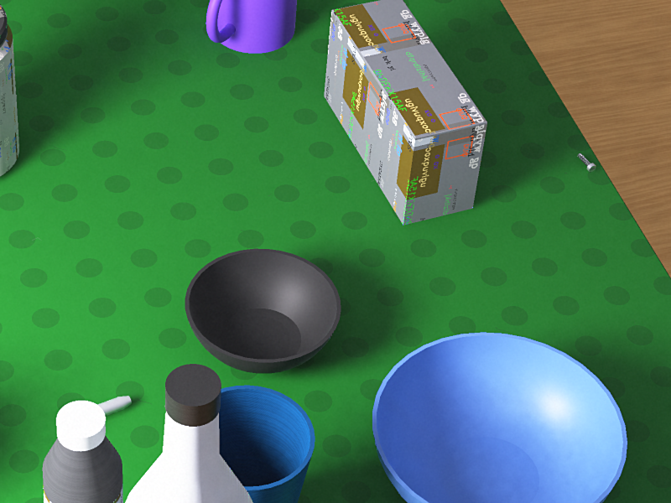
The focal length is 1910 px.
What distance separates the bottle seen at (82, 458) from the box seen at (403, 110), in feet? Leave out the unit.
1.5
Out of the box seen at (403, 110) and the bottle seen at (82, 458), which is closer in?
bottle
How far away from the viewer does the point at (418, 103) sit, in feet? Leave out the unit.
5.0
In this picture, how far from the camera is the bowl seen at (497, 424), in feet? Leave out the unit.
4.6
